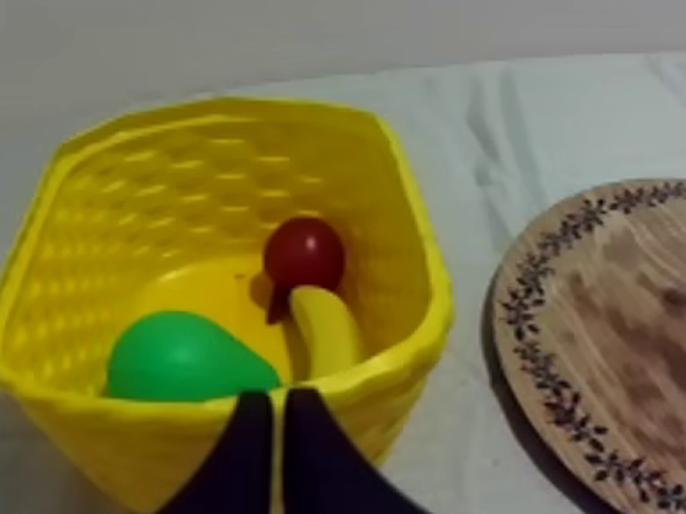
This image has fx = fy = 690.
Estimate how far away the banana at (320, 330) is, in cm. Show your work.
Physical span: about 2.8 cm
Opposite edges: (301, 335), (353, 322)
Apparent span = sqrt((353 - 301)^2 + (335 - 322)^2) = 54 px
Depth = focal length * physical span / apparent span = 690 * 2.8 / 54 = 35.8 cm
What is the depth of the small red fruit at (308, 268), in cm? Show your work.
Physical span: about 4.6 cm
Opposite edges: (265, 271), (345, 266)
Apparent span = sqrt((345 - 265)^2 + (271 - 266)^2) = 80 px
Depth = focal length * physical span / apparent span = 690 * 4.6 / 80 = 39.7 cm
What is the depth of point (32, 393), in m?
0.22
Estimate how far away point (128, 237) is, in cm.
41.4
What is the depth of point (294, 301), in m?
0.38
